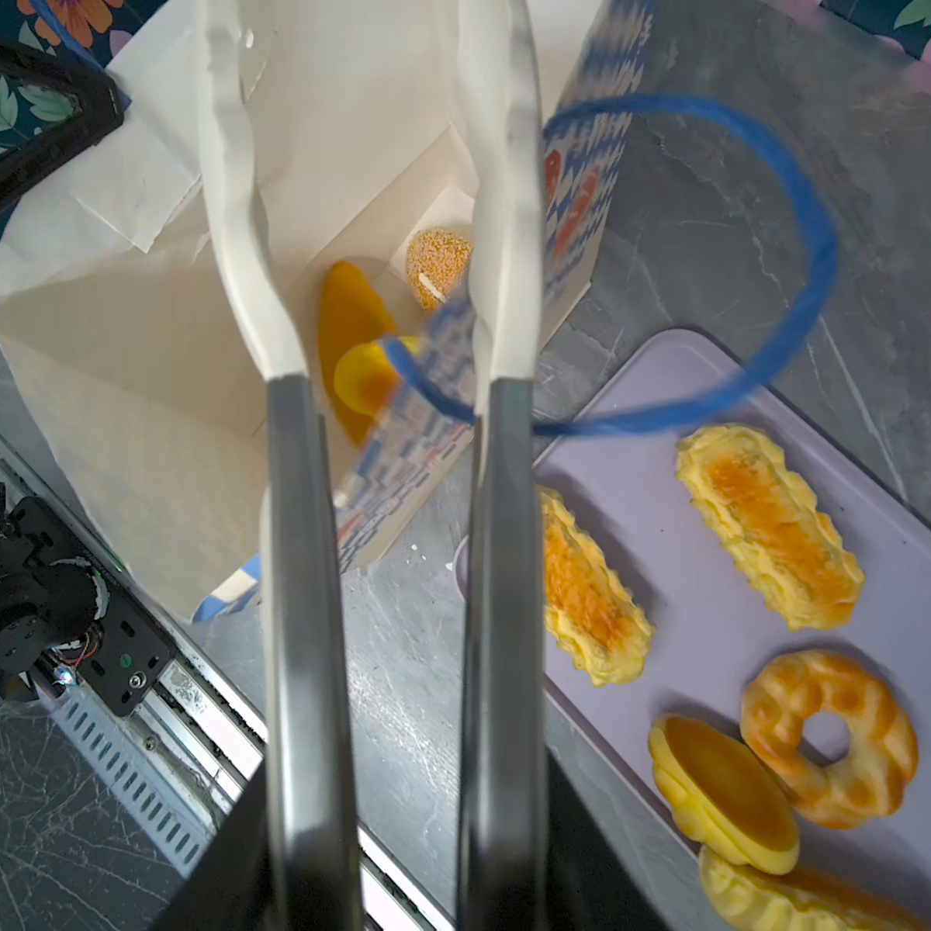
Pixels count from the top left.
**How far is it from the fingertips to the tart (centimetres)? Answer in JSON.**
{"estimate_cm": 34.3}

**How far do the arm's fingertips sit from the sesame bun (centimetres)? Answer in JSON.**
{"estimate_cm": 33.7}

